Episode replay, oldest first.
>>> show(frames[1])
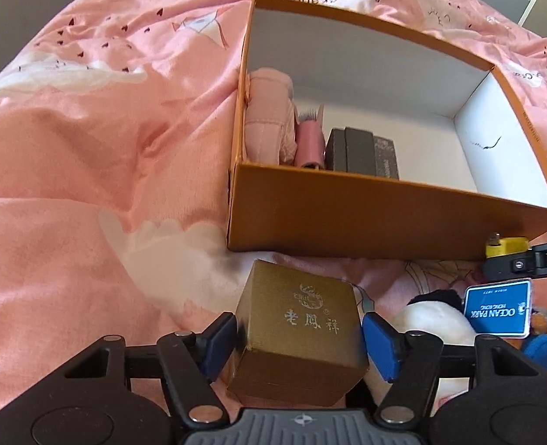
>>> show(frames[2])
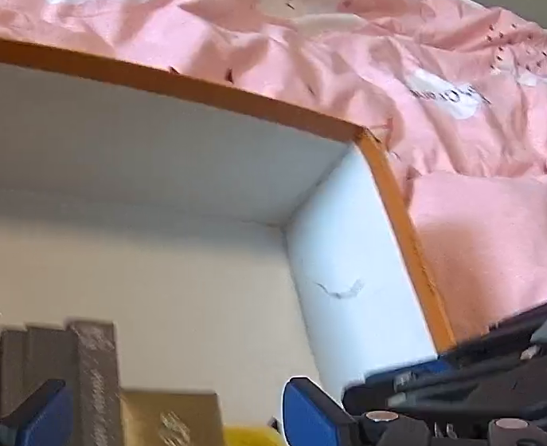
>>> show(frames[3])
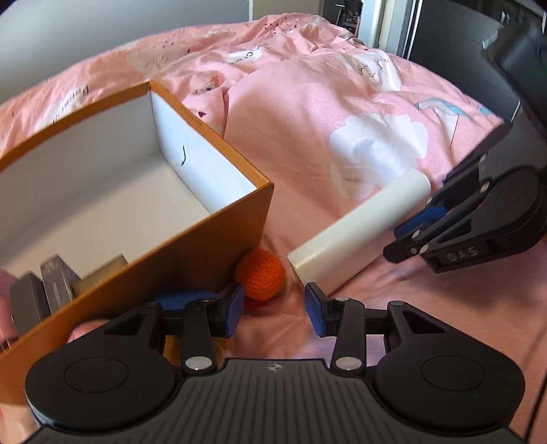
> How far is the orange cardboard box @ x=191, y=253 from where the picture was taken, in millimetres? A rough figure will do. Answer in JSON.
{"value_mm": 143}
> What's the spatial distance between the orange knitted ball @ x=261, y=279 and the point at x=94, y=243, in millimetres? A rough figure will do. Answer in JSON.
{"value_mm": 195}
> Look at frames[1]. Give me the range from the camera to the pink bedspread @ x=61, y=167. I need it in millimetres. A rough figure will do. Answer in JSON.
{"value_mm": 196}
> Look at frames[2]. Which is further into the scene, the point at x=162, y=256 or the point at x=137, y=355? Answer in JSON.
{"value": "point at x=162, y=256"}
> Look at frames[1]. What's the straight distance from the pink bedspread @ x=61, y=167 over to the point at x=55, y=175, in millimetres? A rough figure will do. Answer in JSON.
{"value_mm": 9}
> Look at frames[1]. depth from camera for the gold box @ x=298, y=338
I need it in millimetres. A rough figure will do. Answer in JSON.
{"value_mm": 119}
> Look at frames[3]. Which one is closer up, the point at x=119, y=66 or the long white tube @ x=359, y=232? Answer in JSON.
{"value": "long white tube @ x=359, y=232"}
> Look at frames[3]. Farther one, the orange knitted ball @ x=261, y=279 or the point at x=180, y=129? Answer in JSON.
{"value": "point at x=180, y=129"}
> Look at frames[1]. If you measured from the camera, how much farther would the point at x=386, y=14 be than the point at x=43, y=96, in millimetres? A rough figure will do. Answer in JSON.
{"value_mm": 262}
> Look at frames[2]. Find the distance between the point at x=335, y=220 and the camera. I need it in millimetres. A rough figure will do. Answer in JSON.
{"value_mm": 381}
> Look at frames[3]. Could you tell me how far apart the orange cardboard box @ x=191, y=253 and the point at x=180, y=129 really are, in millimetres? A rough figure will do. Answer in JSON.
{"value_mm": 132}
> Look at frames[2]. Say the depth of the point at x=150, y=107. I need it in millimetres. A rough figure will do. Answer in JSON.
{"value_mm": 310}
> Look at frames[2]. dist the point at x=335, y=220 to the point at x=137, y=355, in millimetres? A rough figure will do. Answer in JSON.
{"value_mm": 154}
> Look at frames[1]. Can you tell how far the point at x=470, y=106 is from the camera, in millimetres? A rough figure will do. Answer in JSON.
{"value_mm": 330}
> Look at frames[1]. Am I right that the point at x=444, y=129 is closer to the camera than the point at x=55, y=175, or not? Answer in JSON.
{"value": false}
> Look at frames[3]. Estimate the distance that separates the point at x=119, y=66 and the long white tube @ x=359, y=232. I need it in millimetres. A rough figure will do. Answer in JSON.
{"value_mm": 705}
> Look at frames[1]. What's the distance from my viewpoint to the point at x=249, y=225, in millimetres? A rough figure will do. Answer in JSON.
{"value_mm": 199}
